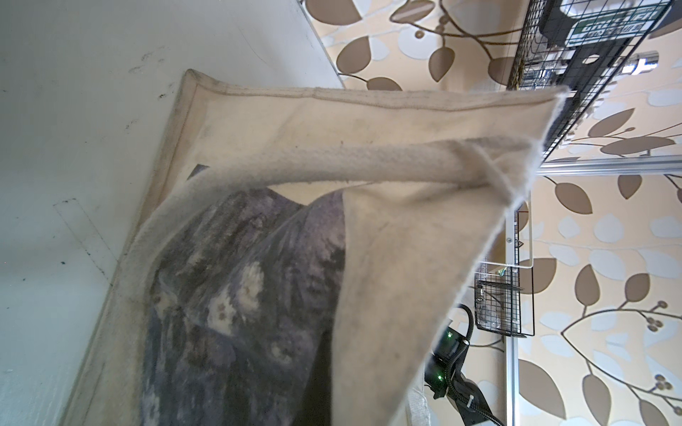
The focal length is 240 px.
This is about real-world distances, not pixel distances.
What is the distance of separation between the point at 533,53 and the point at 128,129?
439 mm

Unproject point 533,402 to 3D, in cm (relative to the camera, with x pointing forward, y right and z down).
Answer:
(65.9, 53.7, 49.2)

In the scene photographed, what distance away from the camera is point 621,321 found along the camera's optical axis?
0.637 meters

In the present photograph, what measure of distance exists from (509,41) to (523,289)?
63.4cm

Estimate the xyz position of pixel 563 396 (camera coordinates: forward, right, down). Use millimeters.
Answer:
(640, 604, 462)

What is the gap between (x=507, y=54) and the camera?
18.09 inches

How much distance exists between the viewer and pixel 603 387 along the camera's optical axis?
61.6 cm

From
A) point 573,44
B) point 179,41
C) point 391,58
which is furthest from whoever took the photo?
point 391,58

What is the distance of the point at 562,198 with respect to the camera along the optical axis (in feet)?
2.482

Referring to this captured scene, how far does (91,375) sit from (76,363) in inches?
0.53

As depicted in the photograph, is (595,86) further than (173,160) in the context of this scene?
Yes

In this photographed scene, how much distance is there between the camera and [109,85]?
0.189 metres

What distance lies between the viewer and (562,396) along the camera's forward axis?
2.105 feet

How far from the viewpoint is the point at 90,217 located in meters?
0.181

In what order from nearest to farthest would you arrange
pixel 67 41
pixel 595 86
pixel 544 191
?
pixel 67 41 → pixel 595 86 → pixel 544 191

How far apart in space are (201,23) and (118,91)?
4.68 inches

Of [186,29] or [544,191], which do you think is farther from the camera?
[544,191]

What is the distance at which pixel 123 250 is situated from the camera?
0.200 meters

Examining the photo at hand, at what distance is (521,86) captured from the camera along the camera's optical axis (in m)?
0.326

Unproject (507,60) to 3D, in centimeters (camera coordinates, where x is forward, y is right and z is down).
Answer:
(47.1, 33.1, -28.4)

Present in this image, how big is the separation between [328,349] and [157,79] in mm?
267

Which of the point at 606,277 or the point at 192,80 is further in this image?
the point at 606,277

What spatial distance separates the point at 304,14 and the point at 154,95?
0.356 meters
